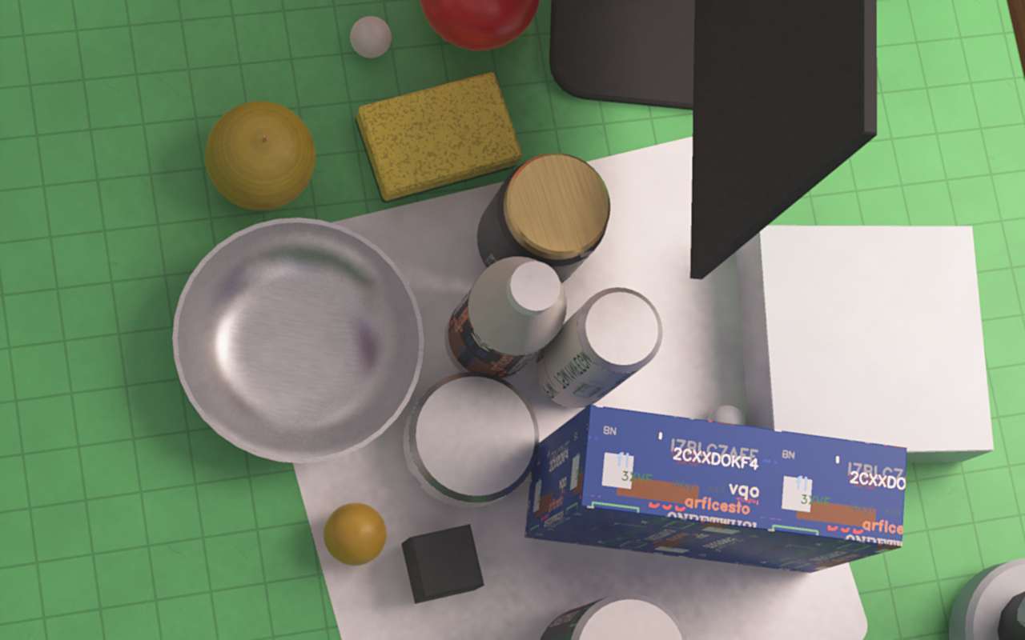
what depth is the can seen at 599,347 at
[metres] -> Roughly 1.23 meters.
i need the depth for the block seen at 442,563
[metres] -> Somewhere near 1.27 meters.
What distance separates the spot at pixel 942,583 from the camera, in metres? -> Depth: 1.38 meters.
